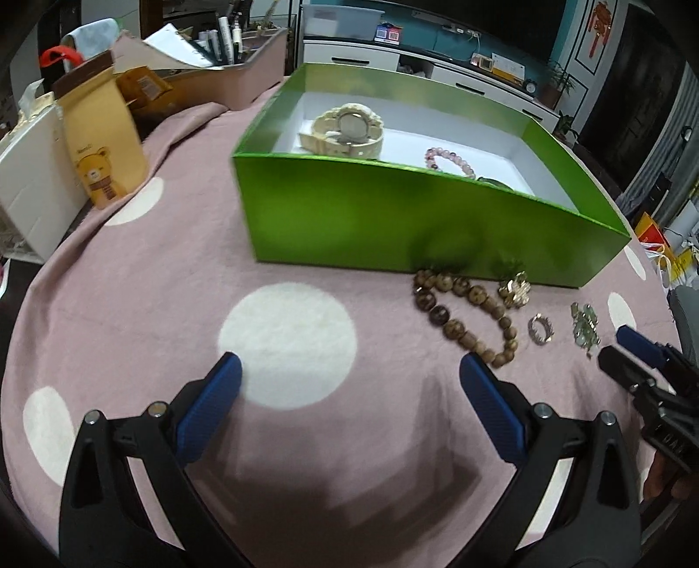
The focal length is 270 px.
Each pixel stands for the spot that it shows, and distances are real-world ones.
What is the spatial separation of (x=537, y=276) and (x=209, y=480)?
0.790 feet

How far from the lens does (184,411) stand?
6.5cm

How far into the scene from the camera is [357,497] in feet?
0.303

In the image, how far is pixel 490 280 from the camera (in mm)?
171

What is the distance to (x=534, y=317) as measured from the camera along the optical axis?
6.07 inches

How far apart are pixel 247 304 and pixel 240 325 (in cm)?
1.3

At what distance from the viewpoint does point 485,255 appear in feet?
0.483

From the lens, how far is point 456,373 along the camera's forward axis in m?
0.133

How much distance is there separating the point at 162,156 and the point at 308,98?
0.166m

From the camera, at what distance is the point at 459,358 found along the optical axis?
5.42 inches

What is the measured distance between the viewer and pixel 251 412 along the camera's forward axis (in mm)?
110

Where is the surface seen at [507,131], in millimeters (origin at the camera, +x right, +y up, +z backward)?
(197, 182, -257)

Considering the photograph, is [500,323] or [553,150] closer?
[500,323]

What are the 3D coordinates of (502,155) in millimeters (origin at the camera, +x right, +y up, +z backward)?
(202, 162, -288)

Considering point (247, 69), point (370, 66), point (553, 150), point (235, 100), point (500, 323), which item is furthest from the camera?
point (370, 66)

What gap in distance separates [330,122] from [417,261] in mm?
171

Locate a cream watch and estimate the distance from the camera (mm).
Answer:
[347, 131], 235 mm

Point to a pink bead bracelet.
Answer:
[450,161]

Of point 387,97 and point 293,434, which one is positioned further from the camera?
point 387,97
